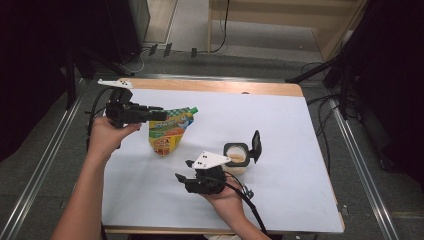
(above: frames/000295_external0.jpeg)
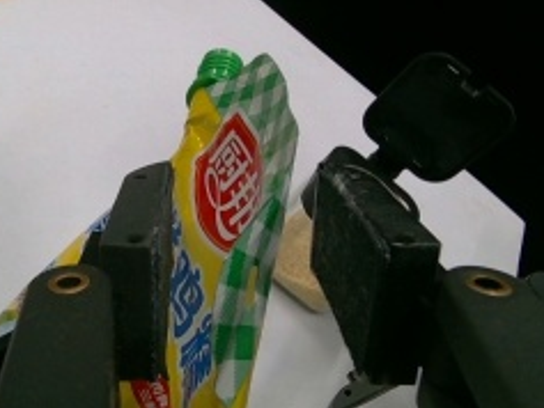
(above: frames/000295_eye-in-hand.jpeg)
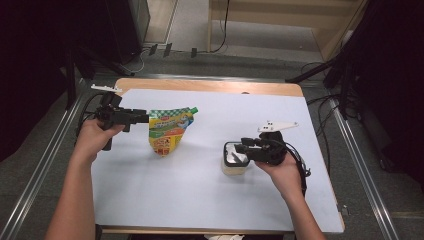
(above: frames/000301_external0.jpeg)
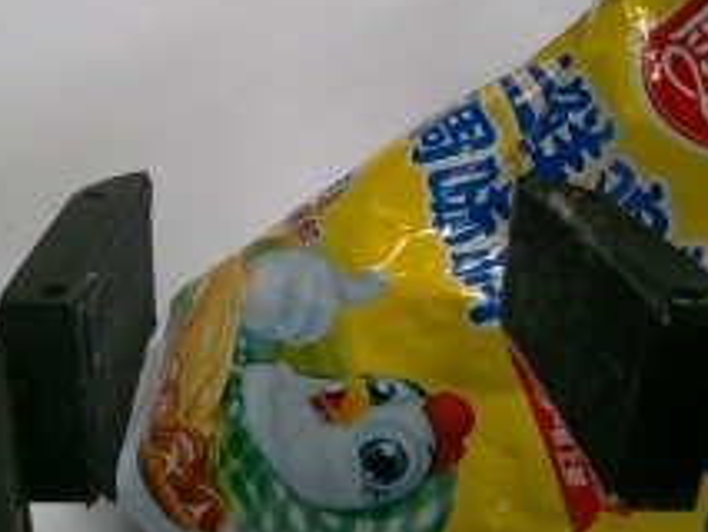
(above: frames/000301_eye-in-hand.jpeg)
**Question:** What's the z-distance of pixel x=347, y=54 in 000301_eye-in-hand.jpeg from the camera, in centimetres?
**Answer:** roughly 36 cm

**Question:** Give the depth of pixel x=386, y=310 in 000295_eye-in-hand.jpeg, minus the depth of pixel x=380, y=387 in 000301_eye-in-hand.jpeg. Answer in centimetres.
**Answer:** -7 cm

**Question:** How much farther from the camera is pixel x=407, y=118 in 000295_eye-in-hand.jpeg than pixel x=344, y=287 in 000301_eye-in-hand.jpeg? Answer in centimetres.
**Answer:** 18 cm

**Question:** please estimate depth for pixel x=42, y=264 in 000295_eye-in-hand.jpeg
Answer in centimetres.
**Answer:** roughly 27 cm

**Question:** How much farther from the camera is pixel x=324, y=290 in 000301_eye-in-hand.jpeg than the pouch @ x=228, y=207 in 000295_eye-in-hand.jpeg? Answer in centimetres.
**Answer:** 3 cm

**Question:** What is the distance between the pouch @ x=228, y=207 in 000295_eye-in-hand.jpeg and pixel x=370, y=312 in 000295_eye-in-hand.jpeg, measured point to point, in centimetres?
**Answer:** roughly 6 cm

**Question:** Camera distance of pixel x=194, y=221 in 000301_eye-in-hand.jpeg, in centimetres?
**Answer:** roughly 26 cm

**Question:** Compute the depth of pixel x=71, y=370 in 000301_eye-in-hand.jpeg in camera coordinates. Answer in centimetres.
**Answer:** roughly 7 cm

